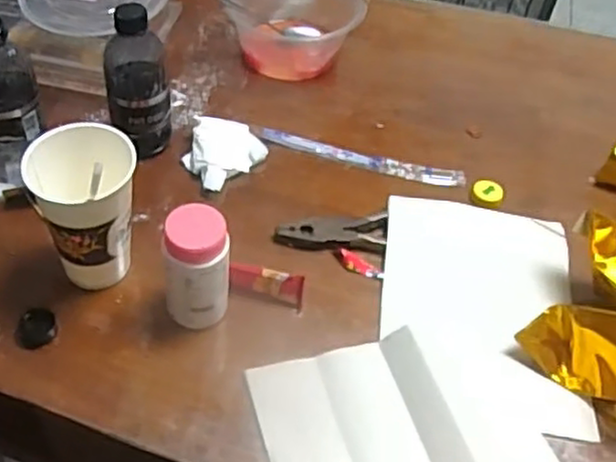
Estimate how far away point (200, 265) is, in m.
0.535
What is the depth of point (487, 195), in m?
0.679
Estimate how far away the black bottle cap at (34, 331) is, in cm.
57.4
